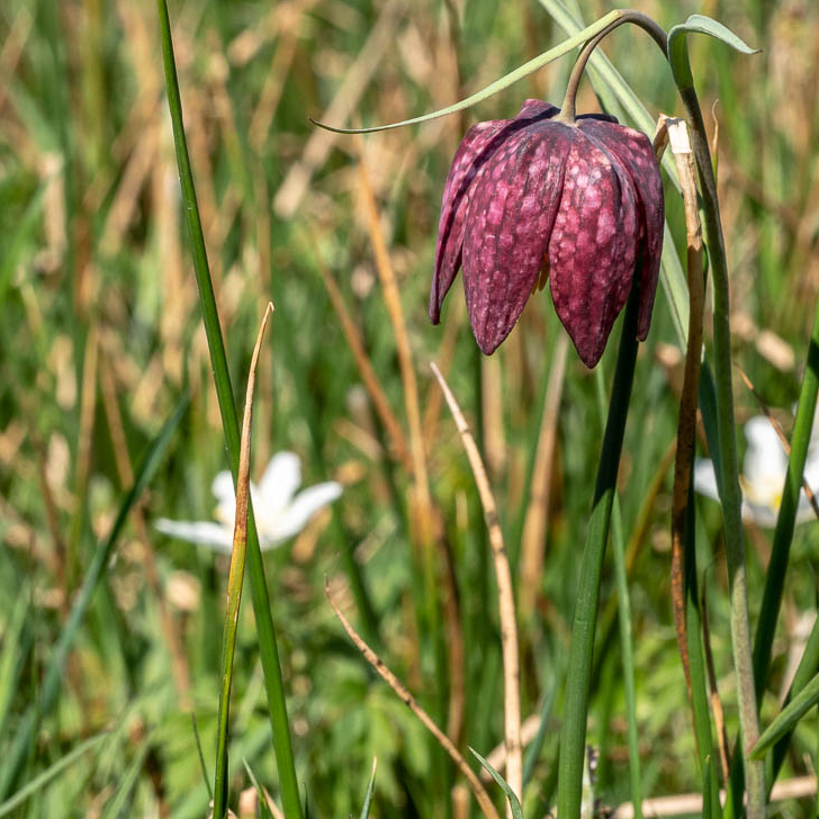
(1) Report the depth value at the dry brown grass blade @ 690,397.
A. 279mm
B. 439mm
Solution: A.
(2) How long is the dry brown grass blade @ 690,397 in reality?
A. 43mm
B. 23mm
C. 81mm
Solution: C.
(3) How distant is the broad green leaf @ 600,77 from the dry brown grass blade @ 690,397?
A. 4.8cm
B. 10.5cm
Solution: A.
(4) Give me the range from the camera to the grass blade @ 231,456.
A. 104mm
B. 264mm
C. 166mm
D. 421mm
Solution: B.
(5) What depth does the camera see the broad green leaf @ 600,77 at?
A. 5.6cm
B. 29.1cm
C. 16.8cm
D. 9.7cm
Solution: B.
